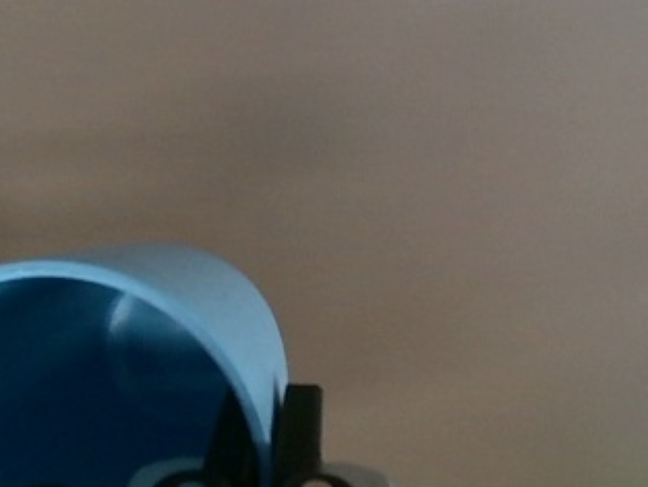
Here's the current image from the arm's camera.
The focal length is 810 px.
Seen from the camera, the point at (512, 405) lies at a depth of 53.6 centimeters.
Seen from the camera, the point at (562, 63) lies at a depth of 43.5 centimeters.
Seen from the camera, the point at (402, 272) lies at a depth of 44.4 centimeters.
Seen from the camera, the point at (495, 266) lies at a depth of 47.6 centimeters.
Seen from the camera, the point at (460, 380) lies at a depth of 50.3 centimeters.
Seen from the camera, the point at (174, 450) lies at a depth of 22.6 centimeters.
